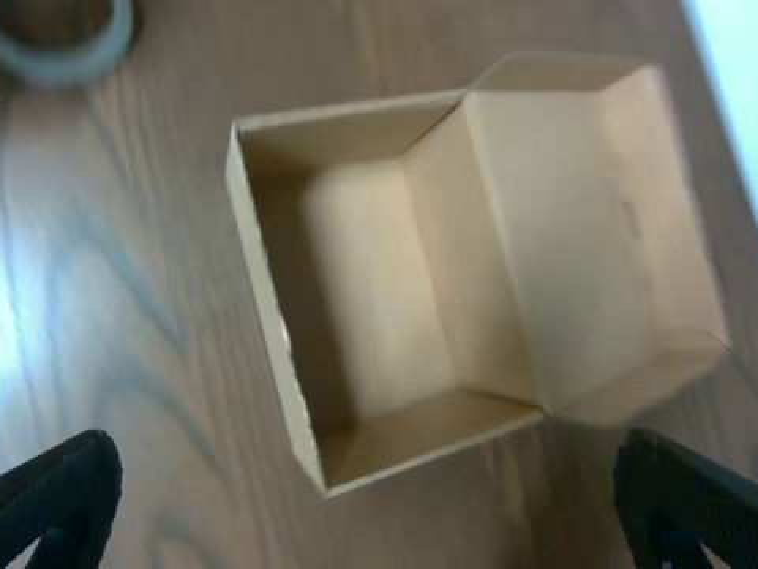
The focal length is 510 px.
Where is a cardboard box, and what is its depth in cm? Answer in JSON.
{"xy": [469, 223], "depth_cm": 31.9}
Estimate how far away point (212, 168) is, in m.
0.350
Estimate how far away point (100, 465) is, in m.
0.092
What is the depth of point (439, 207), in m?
0.351
